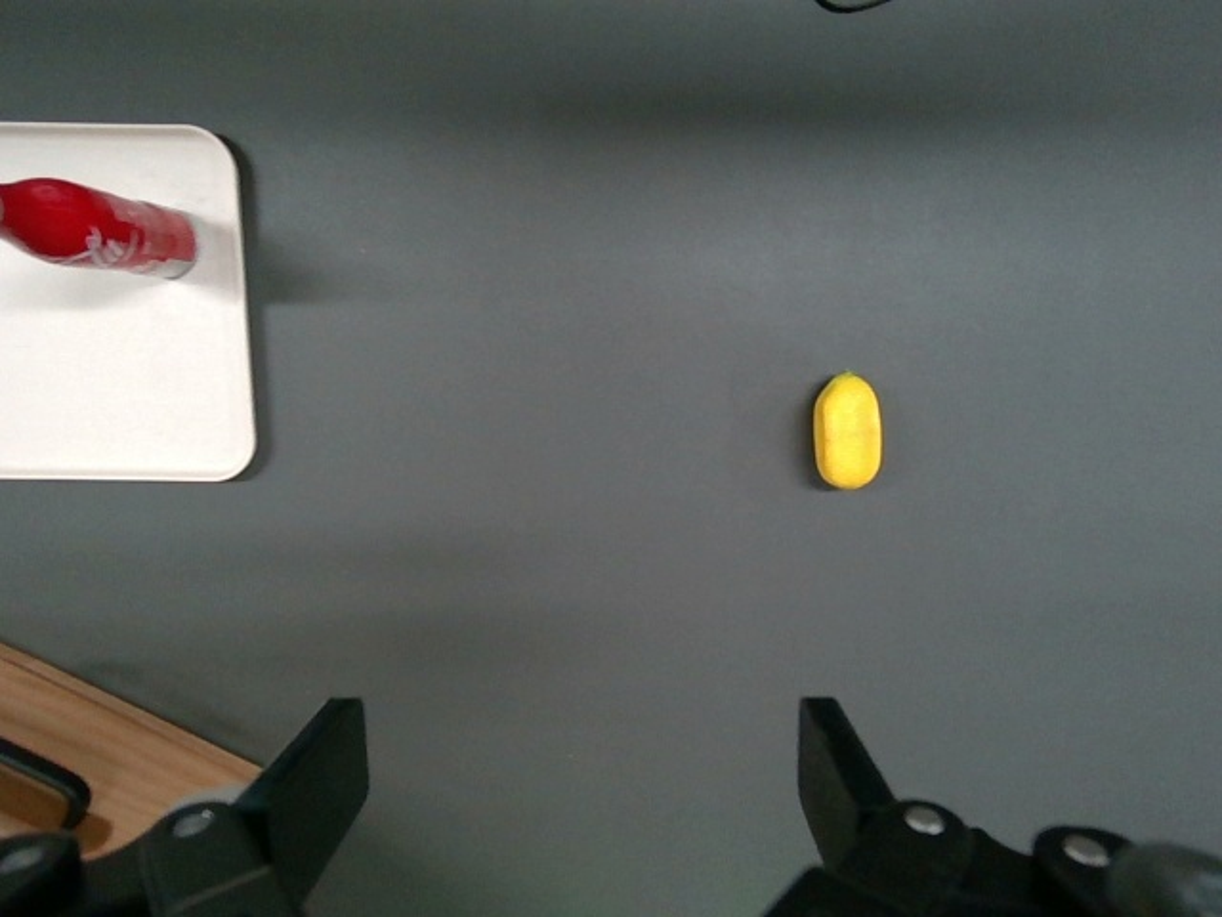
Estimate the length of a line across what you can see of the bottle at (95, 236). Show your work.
True span ≈ 4.7 cm
Opposite edges: (89, 266), (104, 193)
Apparent span = √((104 - 89)² + (266 - 193)²) = 75 px
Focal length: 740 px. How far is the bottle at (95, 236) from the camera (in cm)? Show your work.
Distance from the camera = focal length · true span / apparent span = 740 · 4.7 / 75 = 46.4 cm
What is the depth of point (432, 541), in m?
0.593
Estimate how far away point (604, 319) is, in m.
0.565
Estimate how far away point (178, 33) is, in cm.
52.9
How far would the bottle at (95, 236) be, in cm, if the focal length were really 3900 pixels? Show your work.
Distance from the camera = focal length · true span / apparent span = 3900 · 4.7 / 75 = 244.4 cm
